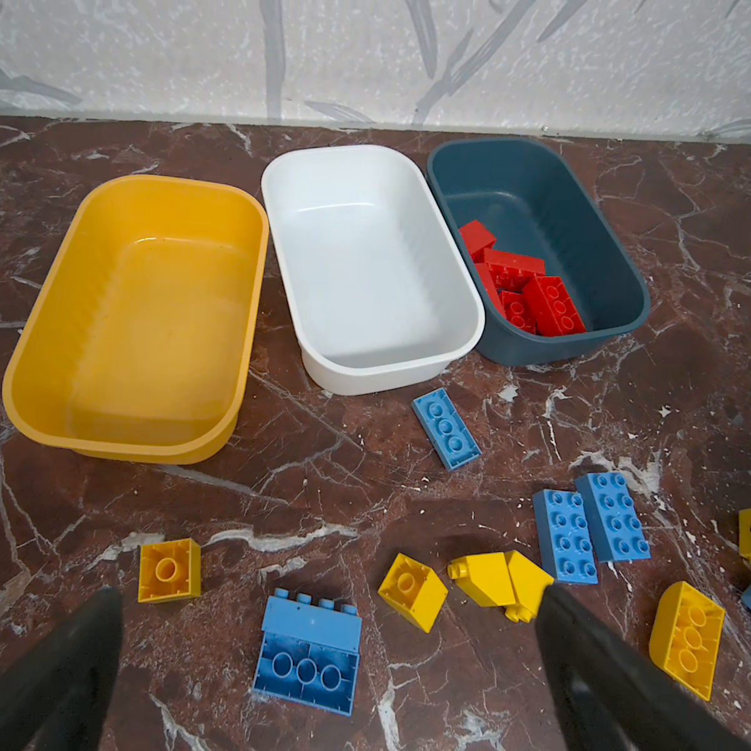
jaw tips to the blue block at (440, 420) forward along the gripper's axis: 9.9 inches
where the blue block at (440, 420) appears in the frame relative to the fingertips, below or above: above
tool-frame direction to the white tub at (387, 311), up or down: down
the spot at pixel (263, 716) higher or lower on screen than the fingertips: lower
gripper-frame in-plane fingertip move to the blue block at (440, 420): right 4.1 inches, down 4.4 inches
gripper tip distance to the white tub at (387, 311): 13.9 inches
